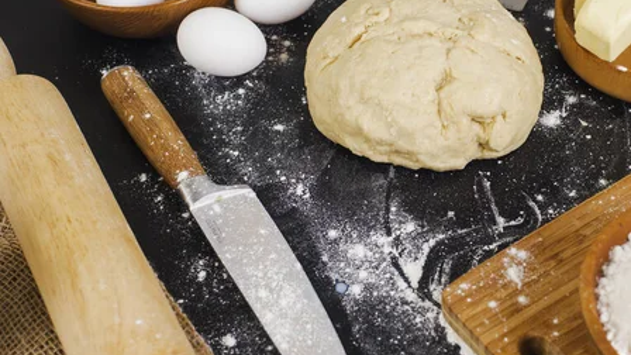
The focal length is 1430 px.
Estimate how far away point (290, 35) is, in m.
0.963
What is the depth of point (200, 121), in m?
0.909
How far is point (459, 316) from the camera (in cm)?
77.3
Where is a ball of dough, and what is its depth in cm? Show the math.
Location: (424, 73)
Edges: (306, 65), (542, 85)
Size in pixels = √((542 - 306)² + (85 - 65)²) = 237 px
Real size ≈ 14.3 cm
Depth = focal length · real size / size in pixels = 1430 · 14.3 / 237 = 86.3 cm
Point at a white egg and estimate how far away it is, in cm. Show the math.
Location: (221, 42)
Edges: (178, 31), (266, 54)
Size in pixels = √((266 - 178)² + (54 - 31)²) = 91 px
Real size ≈ 5.8 cm
Depth = focal length · real size / size in pixels = 1430 · 5.8 / 91 = 91.1 cm
